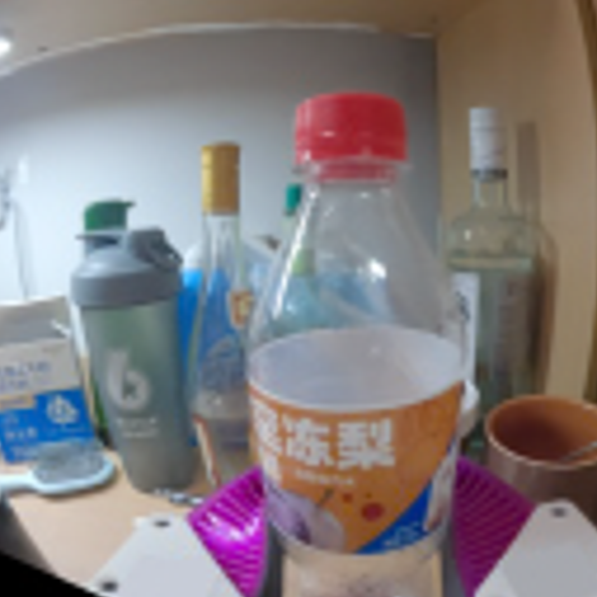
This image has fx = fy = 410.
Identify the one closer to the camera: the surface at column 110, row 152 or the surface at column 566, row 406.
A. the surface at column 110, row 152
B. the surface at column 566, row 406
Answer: B
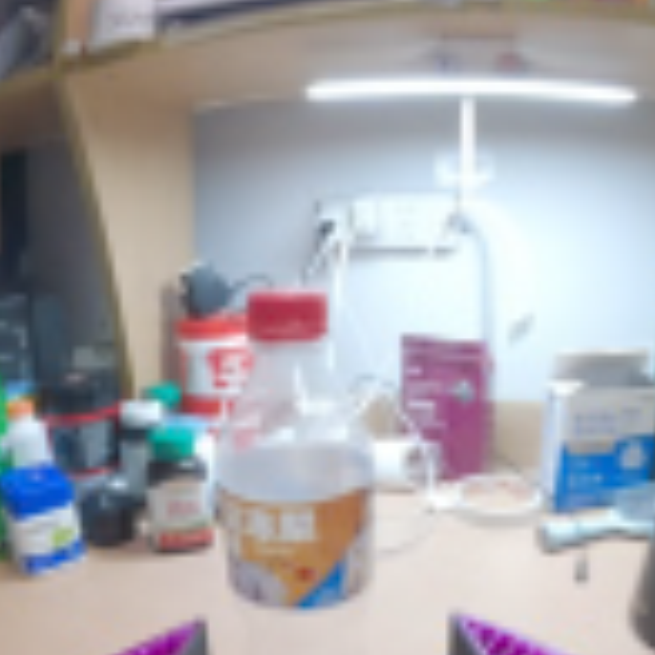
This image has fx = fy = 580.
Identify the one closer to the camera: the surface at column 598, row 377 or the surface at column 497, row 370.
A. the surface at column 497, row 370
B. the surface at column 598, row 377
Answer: B
